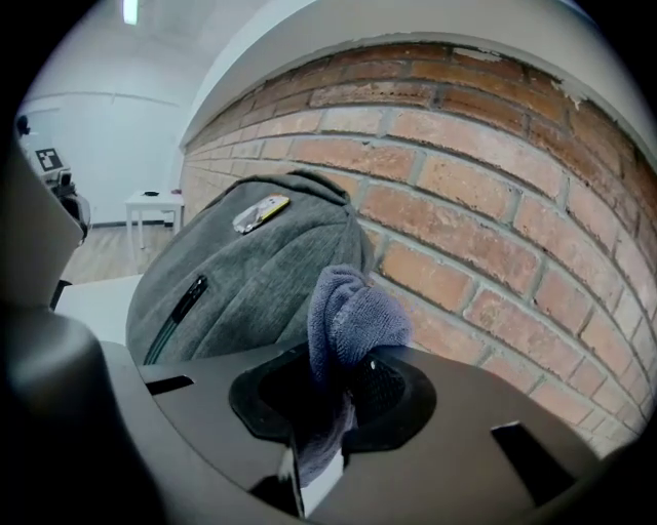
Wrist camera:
Give the depth of pixel (450, 266) relative to the camera.
=> That's 5.8 in.
Give the depth of pixel (429, 263) relative to the camera.
=> That's 6.3 in.
Give the depth of the cloth at pixel (353, 313) relative to the camera.
=> That's 3.3 in.
Give the depth of the backpack at pixel (246, 276) relative to the camera.
=> That's 4.0 in.
Give the depth of pixel (273, 317) relative to the camera.
=> That's 3.8 in.
Give the depth of pixel (456, 169) relative to the camera.
=> That's 5.1 in.
Estimate how far from the lens pixel (396, 238) is.
=> 7.0 in, roughly.
